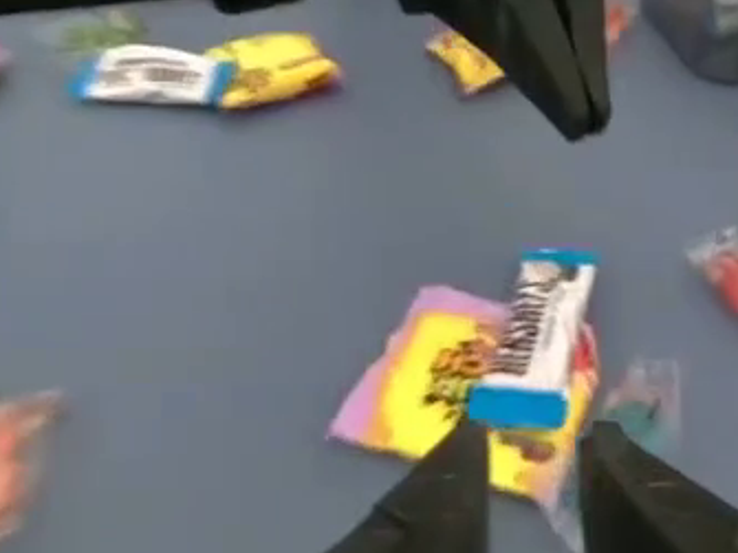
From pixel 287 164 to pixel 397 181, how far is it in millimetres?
59

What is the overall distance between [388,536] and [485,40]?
16.9 cm

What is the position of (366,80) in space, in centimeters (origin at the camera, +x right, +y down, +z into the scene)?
(0.1, -11.2, 42.3)

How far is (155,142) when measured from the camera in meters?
0.402

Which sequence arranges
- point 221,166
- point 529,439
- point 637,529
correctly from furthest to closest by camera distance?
point 221,166
point 529,439
point 637,529

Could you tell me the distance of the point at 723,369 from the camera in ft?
0.800

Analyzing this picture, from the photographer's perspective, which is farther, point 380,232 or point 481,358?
point 380,232

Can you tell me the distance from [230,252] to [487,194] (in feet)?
0.393

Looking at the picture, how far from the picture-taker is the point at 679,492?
0.074 metres

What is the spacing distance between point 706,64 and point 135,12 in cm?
36.8

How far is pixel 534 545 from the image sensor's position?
20.8 centimetres

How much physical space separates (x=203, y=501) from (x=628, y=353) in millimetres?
158

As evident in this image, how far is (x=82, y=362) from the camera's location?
292 millimetres

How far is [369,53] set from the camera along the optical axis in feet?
1.467

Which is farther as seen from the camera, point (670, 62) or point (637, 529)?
point (670, 62)

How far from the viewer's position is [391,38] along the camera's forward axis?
1.507 feet

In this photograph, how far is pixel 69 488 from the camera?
0.822 feet

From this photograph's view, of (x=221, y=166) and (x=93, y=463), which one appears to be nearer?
(x=93, y=463)

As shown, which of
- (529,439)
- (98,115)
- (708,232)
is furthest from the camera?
(98,115)

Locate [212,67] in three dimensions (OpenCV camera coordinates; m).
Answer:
(-0.086, -0.118, 0.430)

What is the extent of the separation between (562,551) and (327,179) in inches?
8.49

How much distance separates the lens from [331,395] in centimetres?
26.2

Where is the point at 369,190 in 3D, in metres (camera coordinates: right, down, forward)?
(0.001, -0.041, 0.349)
